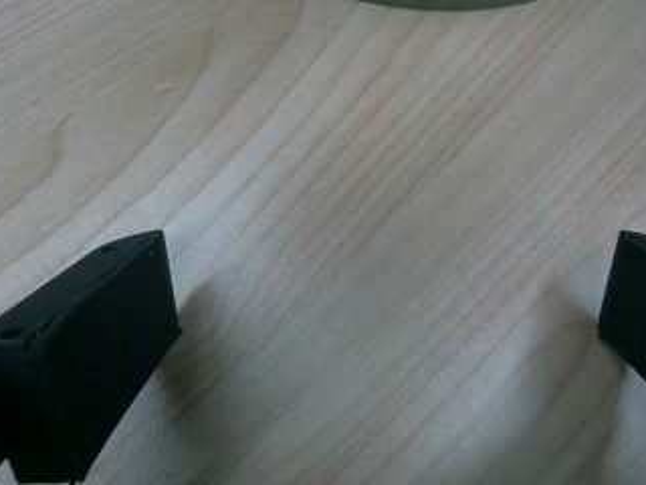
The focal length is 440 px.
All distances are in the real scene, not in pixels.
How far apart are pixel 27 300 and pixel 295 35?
0.342ft

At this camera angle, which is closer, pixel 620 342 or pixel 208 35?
pixel 620 342

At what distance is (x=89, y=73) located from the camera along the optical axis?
0.130 meters

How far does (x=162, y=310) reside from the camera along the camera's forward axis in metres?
0.082

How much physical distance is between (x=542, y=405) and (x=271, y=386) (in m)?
0.056

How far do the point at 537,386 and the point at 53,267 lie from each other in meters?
0.112

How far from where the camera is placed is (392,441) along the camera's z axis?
8.6cm

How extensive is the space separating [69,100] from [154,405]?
0.089m

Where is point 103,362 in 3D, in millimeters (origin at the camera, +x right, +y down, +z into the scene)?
(-32, 18, 66)

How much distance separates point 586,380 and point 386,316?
0.044 m

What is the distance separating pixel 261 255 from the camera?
0.104m

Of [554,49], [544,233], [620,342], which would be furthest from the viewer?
[554,49]

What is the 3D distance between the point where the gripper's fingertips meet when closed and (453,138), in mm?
38

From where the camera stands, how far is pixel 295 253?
0.104 meters

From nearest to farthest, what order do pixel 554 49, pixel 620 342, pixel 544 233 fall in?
pixel 620 342 → pixel 544 233 → pixel 554 49

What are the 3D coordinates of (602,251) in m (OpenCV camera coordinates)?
(0.066, 0.002, 0.099)

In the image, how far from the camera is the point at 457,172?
0.110m

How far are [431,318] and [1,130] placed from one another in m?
0.124

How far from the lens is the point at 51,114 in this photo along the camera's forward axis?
0.410 feet

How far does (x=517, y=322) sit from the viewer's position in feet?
0.307

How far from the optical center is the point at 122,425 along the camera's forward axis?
9.1 centimetres

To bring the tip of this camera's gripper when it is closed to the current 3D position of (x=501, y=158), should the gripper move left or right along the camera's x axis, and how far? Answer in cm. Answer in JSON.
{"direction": "right", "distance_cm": 2.9}

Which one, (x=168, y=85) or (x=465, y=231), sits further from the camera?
(x=168, y=85)

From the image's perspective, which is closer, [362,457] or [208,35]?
[362,457]

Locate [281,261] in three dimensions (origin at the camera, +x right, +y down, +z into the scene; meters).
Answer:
(-0.009, 0.004, 0.103)

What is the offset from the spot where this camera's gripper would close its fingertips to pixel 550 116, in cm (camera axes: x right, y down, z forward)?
(4.5, -4.1, 0.4)

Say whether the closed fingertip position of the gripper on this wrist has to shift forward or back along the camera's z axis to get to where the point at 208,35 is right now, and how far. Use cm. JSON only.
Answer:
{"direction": "forward", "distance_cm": 2.3}
